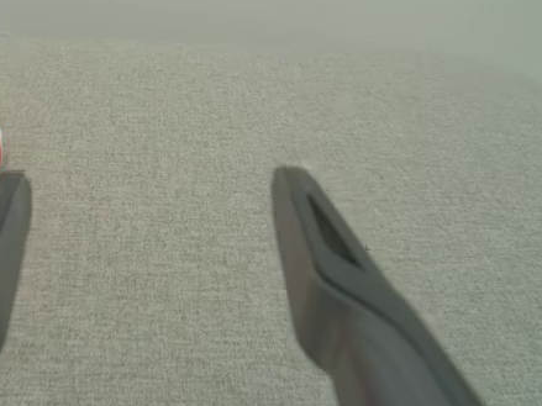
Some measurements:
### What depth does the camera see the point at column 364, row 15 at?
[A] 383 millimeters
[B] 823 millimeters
B

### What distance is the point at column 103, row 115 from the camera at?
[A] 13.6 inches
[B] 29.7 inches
A

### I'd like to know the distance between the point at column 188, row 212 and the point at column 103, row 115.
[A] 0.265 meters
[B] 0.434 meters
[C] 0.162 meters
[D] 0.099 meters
D

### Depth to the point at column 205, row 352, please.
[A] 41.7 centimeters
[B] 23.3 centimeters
B

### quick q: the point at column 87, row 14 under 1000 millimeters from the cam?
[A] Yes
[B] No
A

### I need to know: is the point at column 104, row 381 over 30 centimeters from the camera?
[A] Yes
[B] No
B

